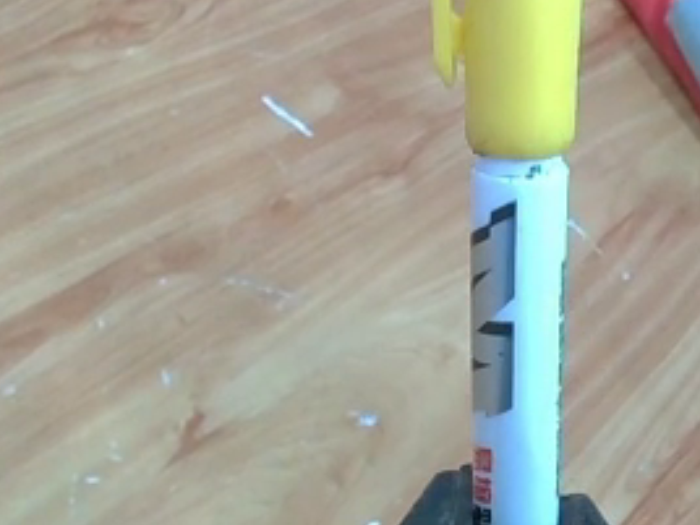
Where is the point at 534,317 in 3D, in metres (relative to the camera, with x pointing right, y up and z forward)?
(0.019, -0.006, 0.105)

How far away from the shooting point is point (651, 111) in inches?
21.74

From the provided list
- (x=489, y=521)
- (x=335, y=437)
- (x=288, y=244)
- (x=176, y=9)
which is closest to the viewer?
(x=489, y=521)

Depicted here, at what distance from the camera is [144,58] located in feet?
1.482

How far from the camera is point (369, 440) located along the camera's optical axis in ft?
1.266

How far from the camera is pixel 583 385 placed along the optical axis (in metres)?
0.433

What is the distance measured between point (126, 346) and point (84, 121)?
0.324 feet

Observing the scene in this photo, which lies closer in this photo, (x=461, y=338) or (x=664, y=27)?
(x=461, y=338)

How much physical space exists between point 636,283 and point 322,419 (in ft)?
0.591

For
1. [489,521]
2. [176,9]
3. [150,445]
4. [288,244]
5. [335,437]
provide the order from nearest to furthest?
[489,521], [150,445], [335,437], [288,244], [176,9]

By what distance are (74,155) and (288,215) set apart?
8.3cm

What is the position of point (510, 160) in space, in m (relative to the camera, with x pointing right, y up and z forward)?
(0.016, 0.010, 0.101)

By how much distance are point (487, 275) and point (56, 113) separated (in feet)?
1.132

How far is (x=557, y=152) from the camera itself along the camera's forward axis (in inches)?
4.02

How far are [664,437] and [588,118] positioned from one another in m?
0.181

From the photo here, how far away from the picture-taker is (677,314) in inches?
18.75

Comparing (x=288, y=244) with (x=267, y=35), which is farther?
(x=267, y=35)

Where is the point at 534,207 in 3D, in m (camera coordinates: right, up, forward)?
(0.018, 0.005, 0.102)

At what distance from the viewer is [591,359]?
443 mm

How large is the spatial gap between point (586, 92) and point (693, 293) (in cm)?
12.5

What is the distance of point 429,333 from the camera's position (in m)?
0.422

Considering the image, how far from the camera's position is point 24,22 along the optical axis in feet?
1.449
